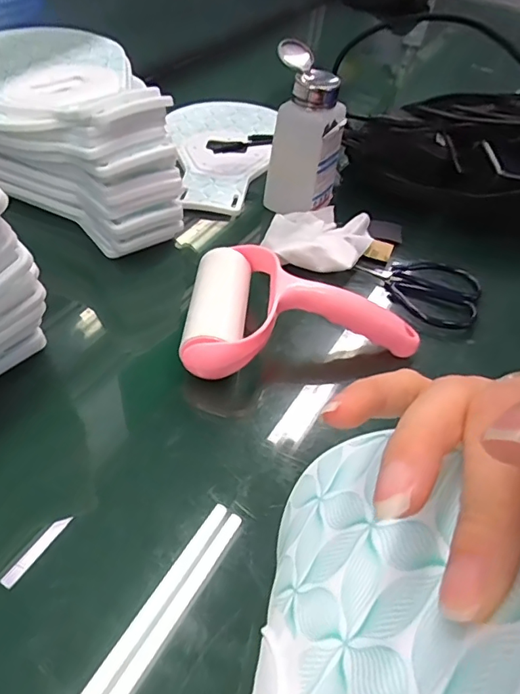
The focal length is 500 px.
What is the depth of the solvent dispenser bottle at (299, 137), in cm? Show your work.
Opposite edges: (300, 41), (284, 214)
Physical span: about 16.4 cm
Span in pixels = sqrt((300 - 284)^2 + (214 - 41)^2) = 174 px
Distance = focal length * physical span / span in pixels = 500 * 16.4 / 174 = 47.1 cm
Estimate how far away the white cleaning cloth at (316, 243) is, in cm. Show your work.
Opposite edges: (269, 227), (368, 248)
Physical span: about 9.5 cm
Span in pixels = sqrt((368 - 269)^2 + (248 - 227)^2) = 101 px
Distance = focal length * physical span / span in pixels = 500 * 9.5 / 101 = 47.0 cm
